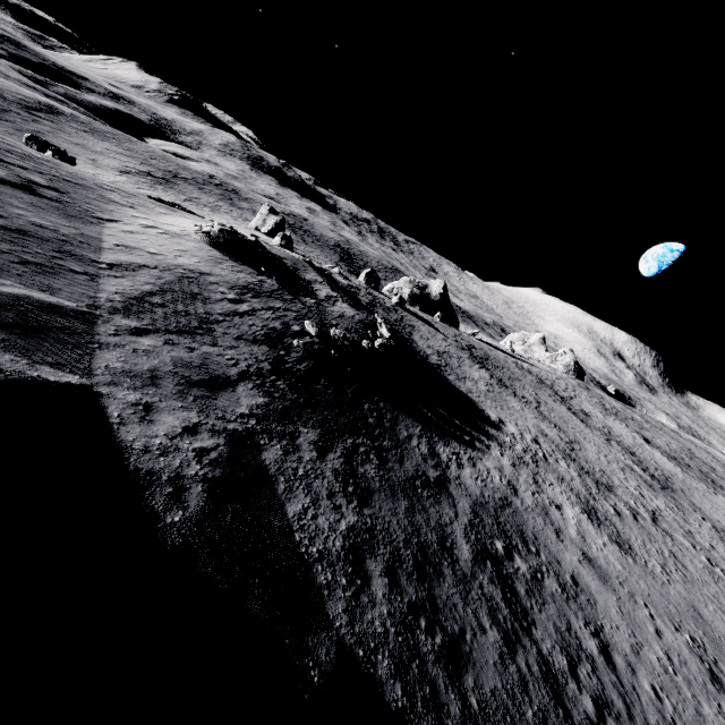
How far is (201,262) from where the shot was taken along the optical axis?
17.6 metres

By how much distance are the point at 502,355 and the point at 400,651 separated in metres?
56.2

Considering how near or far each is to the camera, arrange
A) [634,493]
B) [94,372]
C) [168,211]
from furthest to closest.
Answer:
[634,493], [168,211], [94,372]

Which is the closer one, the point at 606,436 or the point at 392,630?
the point at 392,630

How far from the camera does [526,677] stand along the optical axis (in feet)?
27.6

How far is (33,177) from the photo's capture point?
52.4ft

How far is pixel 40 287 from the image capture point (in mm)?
10008

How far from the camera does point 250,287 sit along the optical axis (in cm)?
1844

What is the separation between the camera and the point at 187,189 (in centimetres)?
6209

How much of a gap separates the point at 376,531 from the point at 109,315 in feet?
33.0

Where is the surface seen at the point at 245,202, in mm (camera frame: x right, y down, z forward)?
(-25572, -34960, 79062)

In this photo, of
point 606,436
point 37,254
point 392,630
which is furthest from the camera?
point 606,436

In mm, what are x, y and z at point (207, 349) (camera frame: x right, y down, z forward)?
(-5389, -454, 12633)

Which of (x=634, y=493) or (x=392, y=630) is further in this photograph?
(x=634, y=493)

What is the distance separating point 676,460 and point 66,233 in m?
71.8

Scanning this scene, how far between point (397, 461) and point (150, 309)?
10.5m

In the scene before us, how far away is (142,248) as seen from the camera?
1570 centimetres

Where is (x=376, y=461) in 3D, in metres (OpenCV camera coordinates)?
(0.51, 3.57, 13.05)

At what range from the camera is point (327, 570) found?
24.7ft

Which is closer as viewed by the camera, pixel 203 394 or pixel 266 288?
pixel 203 394

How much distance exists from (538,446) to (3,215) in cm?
3016

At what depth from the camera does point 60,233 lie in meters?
12.9

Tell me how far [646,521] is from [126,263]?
1282 inches
